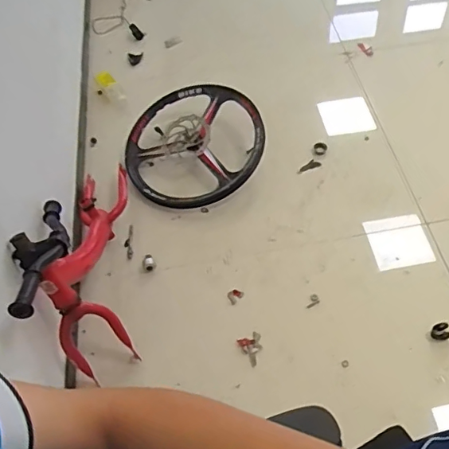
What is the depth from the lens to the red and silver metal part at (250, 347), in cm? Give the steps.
Opposite edges: (238, 338), (256, 365)
Actual size parallel to the image plane ≈ 7.4 cm
Size in the image = sqrt((256 - 238)^2 + (365 - 338)^2) = 32 px
Focal length ≈ 500 px
Distance = focal length * actual size / size in the image = 500 * 7.4 / 32 = 115.6 cm
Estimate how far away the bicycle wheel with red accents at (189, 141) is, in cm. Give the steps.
Opposite edges: (125, 147), (265, 147)
Actual size parallel to the image plane ≈ 41.1 cm
Size in the image = 265 - 125 = 140 px
Distance = focal length * actual size / size in the image = 500 * 41.1 / 140 = 146.8 cm
